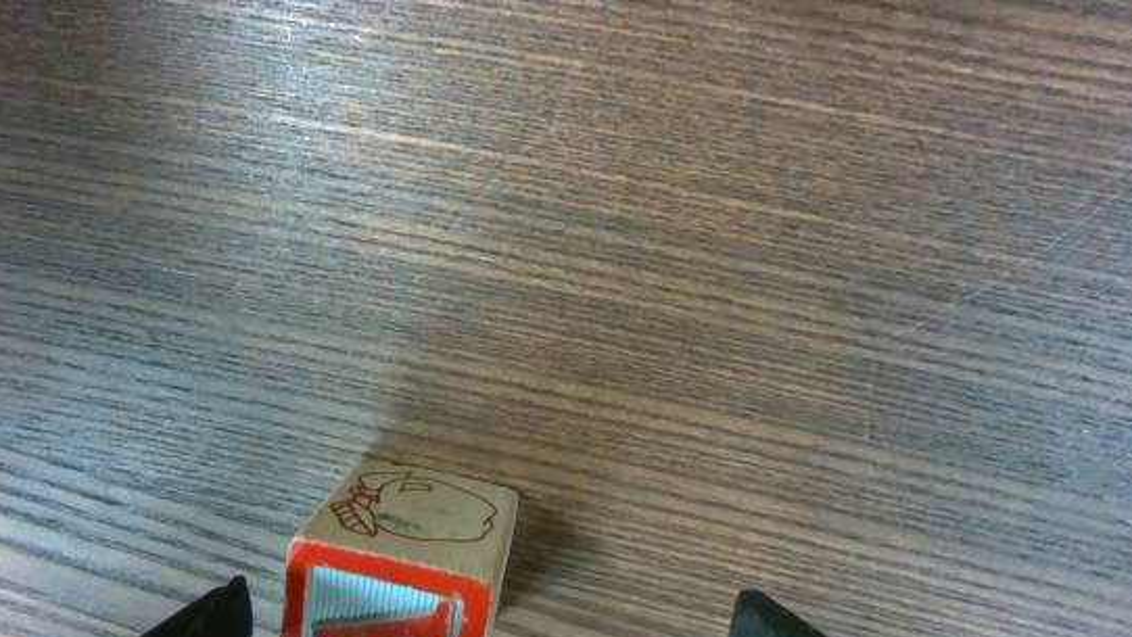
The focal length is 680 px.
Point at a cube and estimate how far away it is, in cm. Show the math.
Pixel: (399, 550)
Opposite edges: (286, 572), (492, 618)
Span in pixels = sqrt((492 - 286)**2 + (618 - 572)**2) = 211 px
Actual span ~ 3.0 cm
Distance = focal length * actual span / span in pixels = 680 * 3.0 / 211 = 9.7 cm
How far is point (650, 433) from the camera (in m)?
0.115
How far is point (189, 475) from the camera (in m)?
0.131
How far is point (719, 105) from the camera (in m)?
0.100
